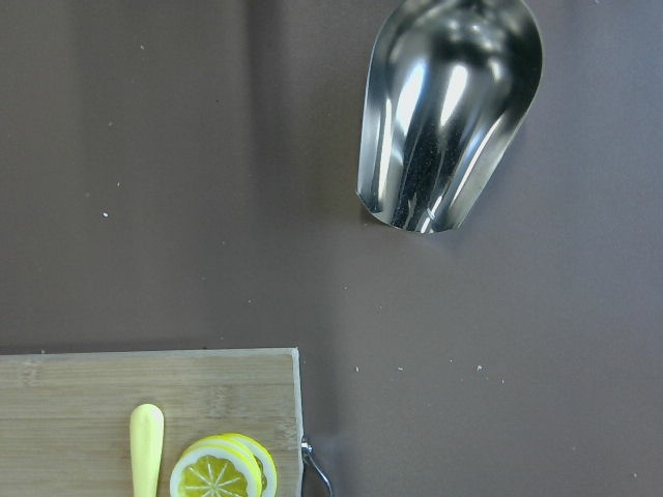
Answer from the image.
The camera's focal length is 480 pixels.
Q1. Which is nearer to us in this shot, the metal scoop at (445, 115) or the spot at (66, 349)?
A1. Going with the metal scoop at (445, 115).

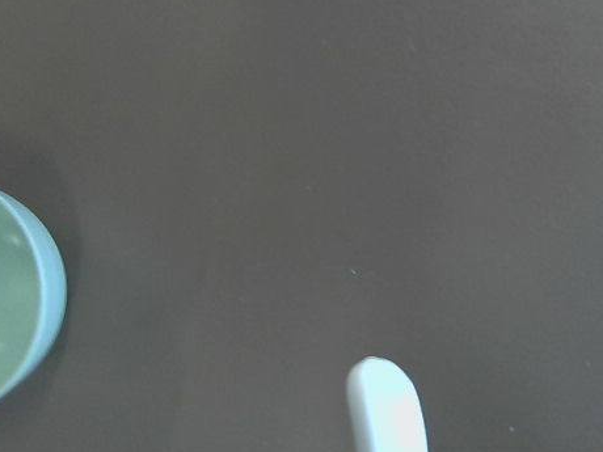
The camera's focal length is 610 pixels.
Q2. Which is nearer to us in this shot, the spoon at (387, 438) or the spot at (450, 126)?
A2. Going with the spoon at (387, 438).

